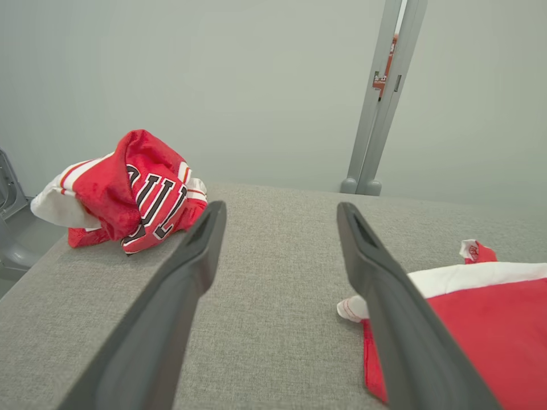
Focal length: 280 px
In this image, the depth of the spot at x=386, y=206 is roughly forty centimetres.
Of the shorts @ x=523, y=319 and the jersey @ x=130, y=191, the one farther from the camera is the jersey.
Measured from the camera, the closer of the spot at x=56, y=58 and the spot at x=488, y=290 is the spot at x=488, y=290.
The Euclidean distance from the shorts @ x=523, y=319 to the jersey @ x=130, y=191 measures thirty-five centimetres.
